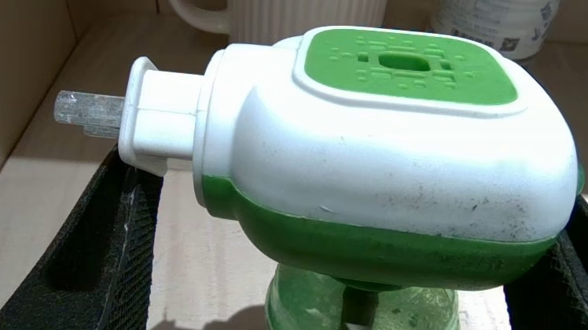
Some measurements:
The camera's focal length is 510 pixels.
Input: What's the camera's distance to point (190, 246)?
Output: I'd estimate 0.224 m.
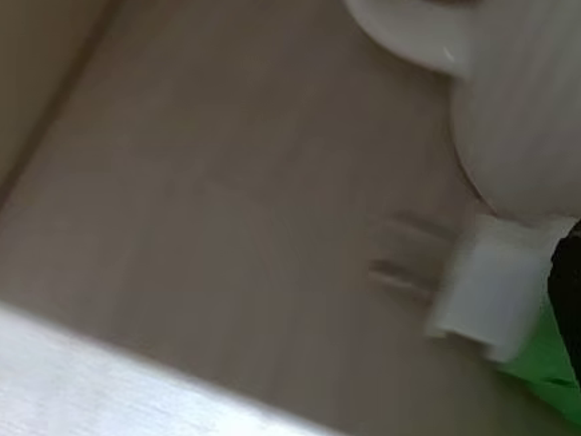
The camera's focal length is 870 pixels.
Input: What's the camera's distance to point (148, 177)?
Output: I'd estimate 0.229 m.
